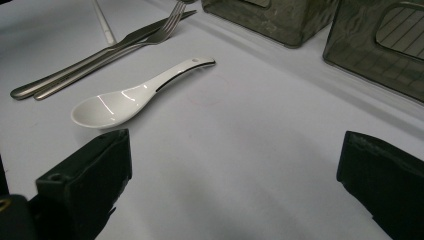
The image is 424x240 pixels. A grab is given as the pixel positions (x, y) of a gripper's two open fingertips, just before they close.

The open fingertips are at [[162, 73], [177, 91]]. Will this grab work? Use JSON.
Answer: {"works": true}

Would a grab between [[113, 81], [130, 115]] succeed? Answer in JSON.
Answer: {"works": false, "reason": "slips"}

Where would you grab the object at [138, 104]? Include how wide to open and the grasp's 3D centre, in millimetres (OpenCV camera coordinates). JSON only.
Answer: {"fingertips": [[143, 78], [161, 117]], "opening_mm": 59, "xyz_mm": [-55, -22, 198]}

